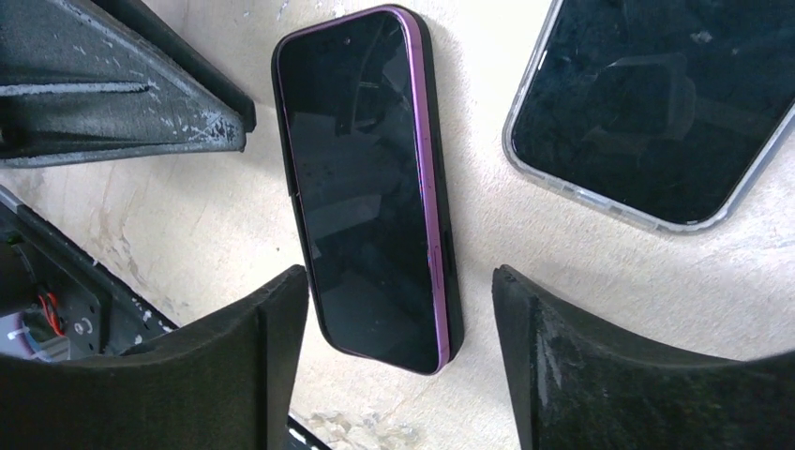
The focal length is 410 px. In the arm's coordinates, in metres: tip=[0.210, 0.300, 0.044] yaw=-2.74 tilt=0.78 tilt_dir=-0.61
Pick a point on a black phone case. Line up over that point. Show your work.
Black phone case: at (442, 205)
Where the gripper would land: (420, 260)
Offset right in the picture ≈ 0.006 m
Offset up in the picture ≈ 0.021 m
Picture right, in the arm's axes = (cos(yaw), sin(yaw)) = (cos(-2.74), sin(-2.74)) = (-0.920, -0.391)
Picture up, in the arm's axes = (-sin(yaw), cos(yaw)) = (0.391, -0.920)
Move = offset right * picture right + offset up * picture up = 0.006 * (-0.920, -0.391) + 0.021 * (0.391, -0.920) = (0.003, -0.022) m
Target = tip + move = (0.210, 0.300) + (0.003, -0.022) = (0.213, 0.278) m
Distance to move = sqrt(0.003^2 + (-0.022)^2) = 0.022 m
Lined up already (within 0.02 m)? 0.022 >= 0.02, so no
